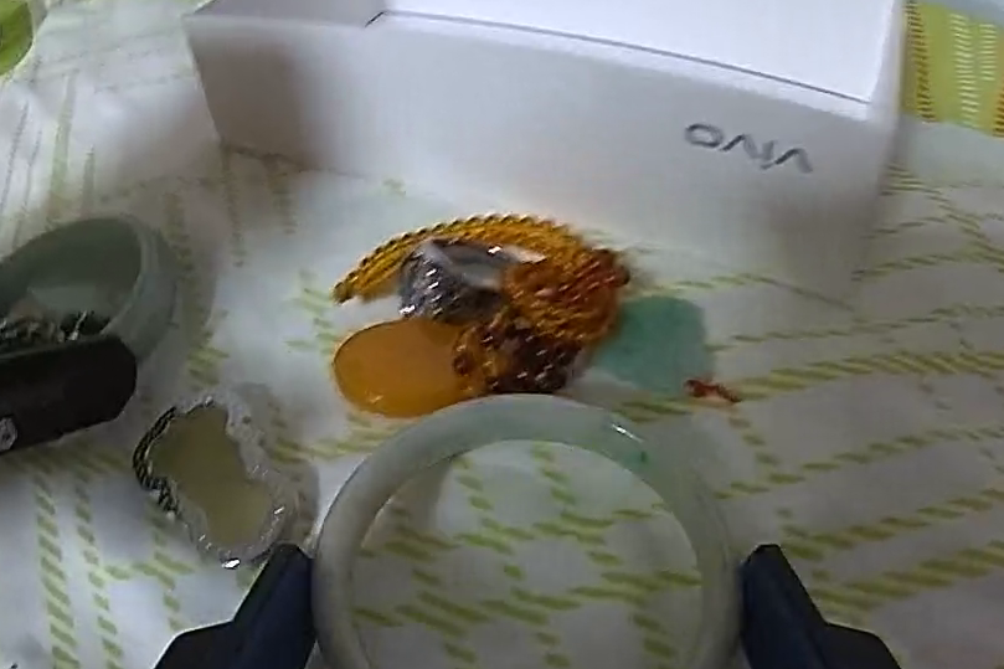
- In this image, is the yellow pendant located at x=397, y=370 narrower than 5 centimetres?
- Yes.
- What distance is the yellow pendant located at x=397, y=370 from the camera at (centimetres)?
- It's about 14.9 centimetres away.
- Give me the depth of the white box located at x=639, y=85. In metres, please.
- About 0.143 metres.
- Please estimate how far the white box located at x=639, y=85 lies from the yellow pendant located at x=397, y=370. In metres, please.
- Approximately 0.074 metres.
